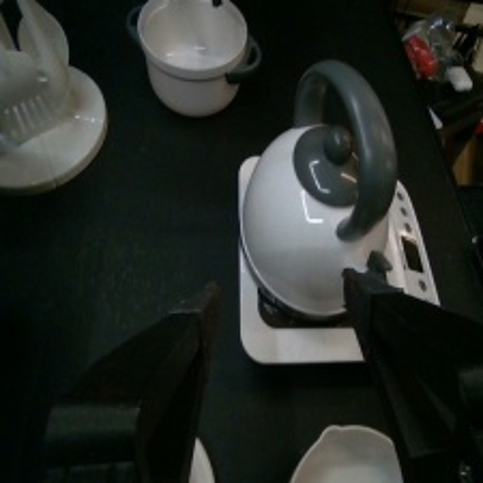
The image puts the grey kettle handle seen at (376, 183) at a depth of 193 mm.
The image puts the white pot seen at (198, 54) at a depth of 408 mm.
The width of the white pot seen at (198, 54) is 114 mm.
